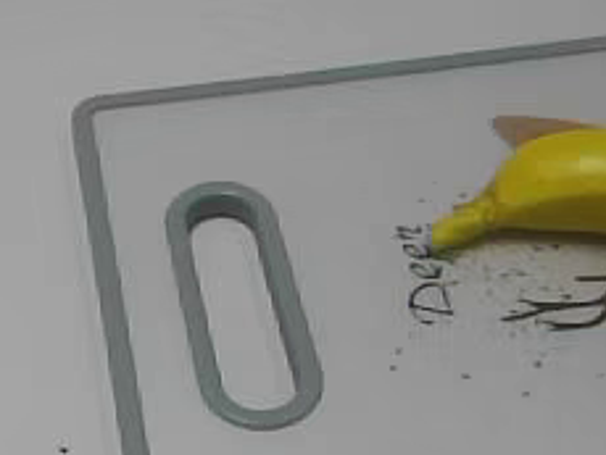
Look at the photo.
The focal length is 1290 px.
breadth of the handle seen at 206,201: 0.04 m.
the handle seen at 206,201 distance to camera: 0.48 m.
